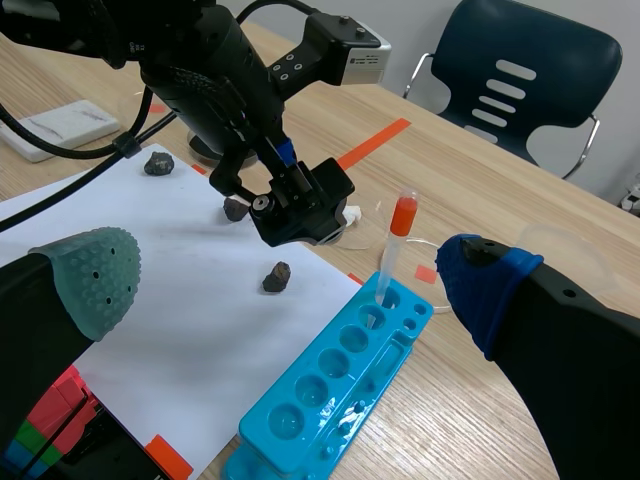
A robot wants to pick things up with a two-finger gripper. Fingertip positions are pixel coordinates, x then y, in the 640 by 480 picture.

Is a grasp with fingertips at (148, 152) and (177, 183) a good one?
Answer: Yes

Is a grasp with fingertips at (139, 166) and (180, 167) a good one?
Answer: Yes

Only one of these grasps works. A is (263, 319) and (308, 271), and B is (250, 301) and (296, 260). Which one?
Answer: B

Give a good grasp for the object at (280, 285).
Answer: [[262, 269], [293, 295]]

